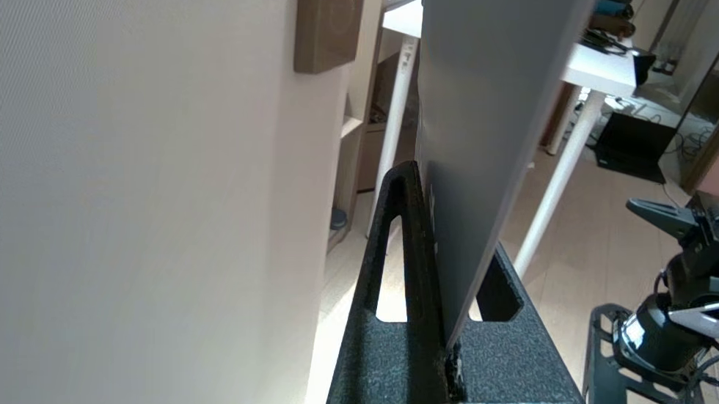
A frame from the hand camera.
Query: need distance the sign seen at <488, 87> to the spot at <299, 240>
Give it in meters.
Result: 0.529
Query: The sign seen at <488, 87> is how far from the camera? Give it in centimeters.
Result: 6.9
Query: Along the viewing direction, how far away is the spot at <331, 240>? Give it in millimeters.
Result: 1510
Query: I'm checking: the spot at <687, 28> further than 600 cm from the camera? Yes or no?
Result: no
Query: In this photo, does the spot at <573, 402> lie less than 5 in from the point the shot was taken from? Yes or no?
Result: yes
